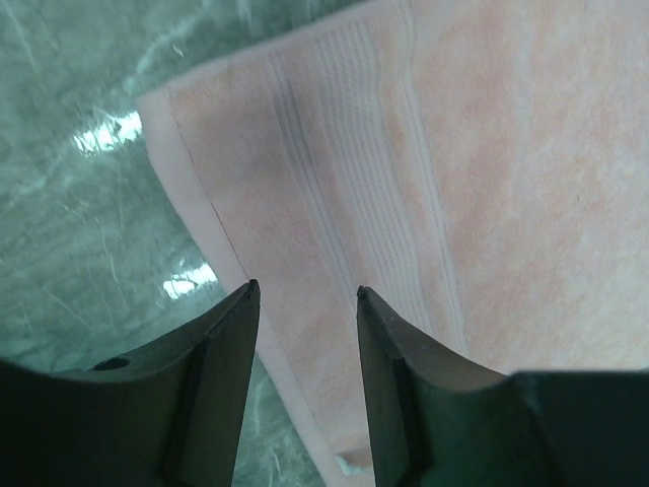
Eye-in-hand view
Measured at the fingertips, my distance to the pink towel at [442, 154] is 12.9 cm.
